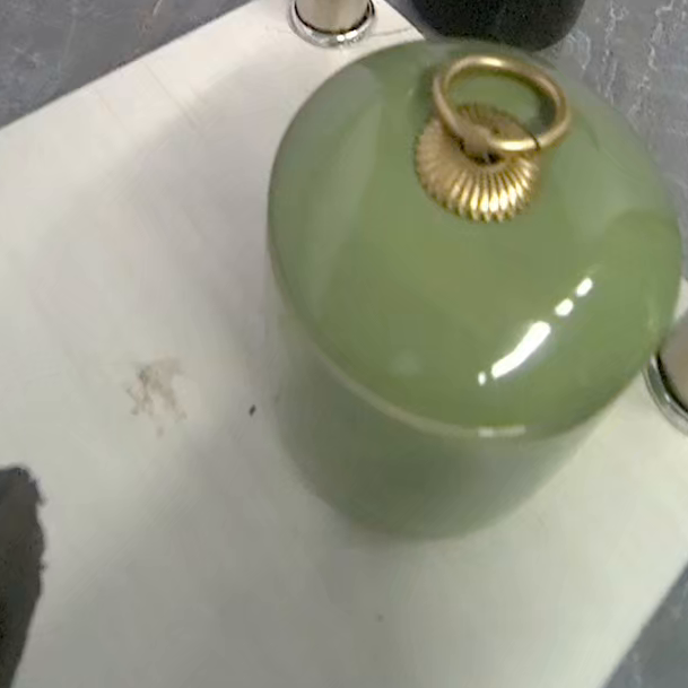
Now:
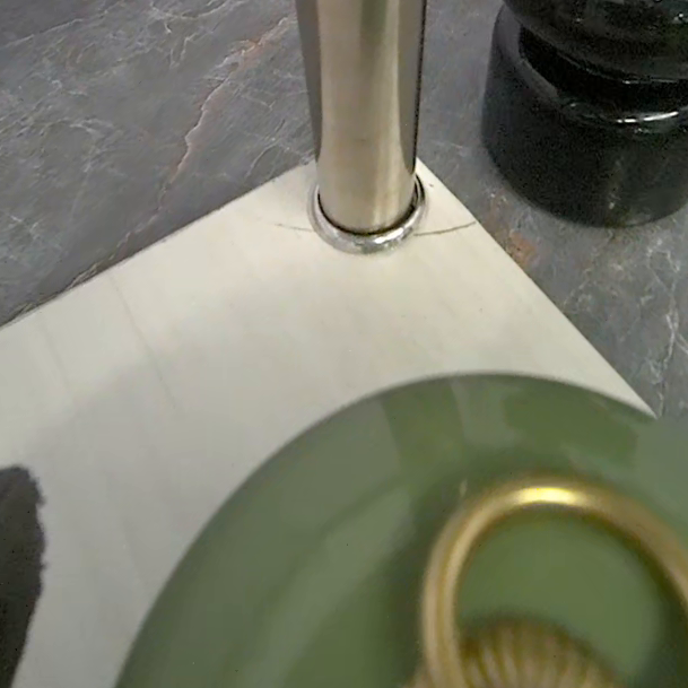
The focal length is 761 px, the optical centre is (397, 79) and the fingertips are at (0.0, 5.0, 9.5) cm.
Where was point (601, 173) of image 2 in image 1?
[501, 11]
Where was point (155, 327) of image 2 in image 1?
[183, 93]
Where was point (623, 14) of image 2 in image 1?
out of view
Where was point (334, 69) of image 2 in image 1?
out of view
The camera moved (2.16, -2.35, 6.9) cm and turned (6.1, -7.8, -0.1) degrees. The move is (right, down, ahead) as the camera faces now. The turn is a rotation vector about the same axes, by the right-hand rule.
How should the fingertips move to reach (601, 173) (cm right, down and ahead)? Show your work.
Same point in image 1: (501, 11)
Lens distortion: small, but non-square pixels can throw off triangulation
Depth ≈ 26.4 cm
Right of the camera ≈ 7.1 cm
Down from the camera ≈ 3.1 cm
Offset = (right, down, depth) - fingertips = (7.1, 3.1, 26.4) - (0.0, 5.0, 9.5) = (7.1, -1.9, 16.9) cm
Between the fingers? no
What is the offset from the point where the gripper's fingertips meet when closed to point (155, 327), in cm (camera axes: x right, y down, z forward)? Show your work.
Same point in image 1: (183, 93)
Lens distortion: small, but non-square pixels can throw off triangulation
Depth ≈ 17.6 cm
Right of the camera ≈ -5.6 cm
Down from the camera ≈ 5.4 cm
Offset = (right, down, depth) - fingertips = (-5.6, 5.4, 17.6) - (0.0, 5.0, 9.5) = (-5.6, 0.4, 8.1) cm
Between the fingers? no
